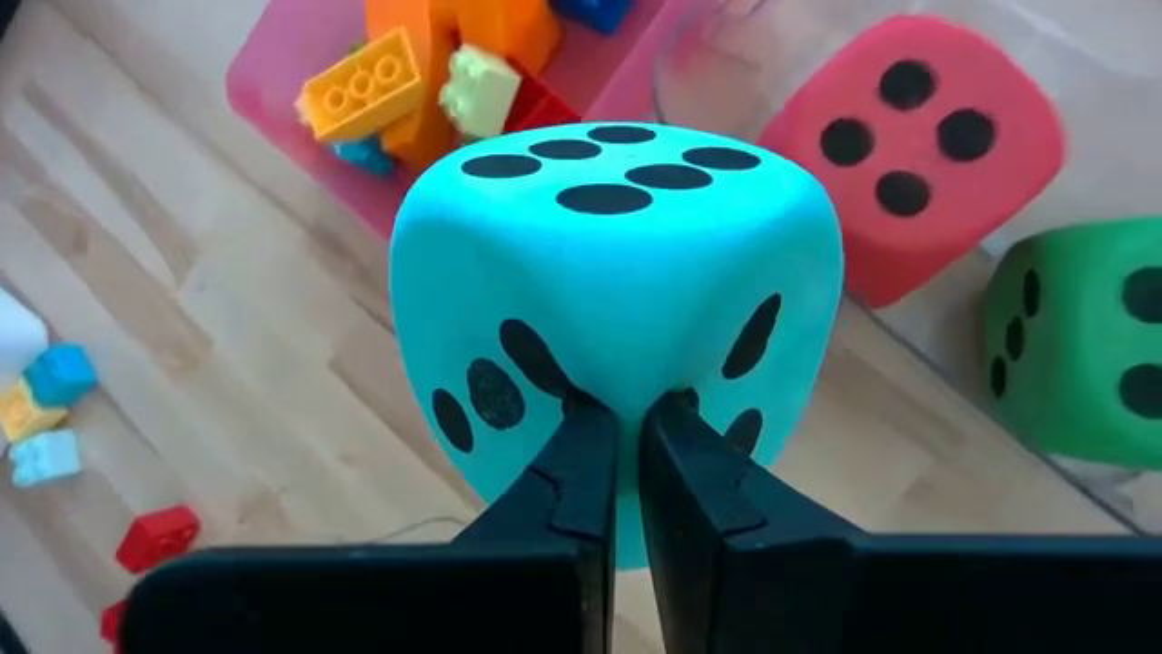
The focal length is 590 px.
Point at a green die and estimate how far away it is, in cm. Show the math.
Location: (1081, 336)
Endpoints: (1072, 227), (1072, 455)
Apparent span = 455 - 227 = 228 px
Physical span ≈ 7.5 cm
Distance = focal length × physical span / apparent span = 590 × 7.5 / 228 = 19.4 cm
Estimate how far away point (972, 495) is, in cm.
25.9
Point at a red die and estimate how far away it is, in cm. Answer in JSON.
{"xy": [908, 155], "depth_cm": 19.6}
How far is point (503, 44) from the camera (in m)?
0.28
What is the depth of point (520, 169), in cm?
13.4
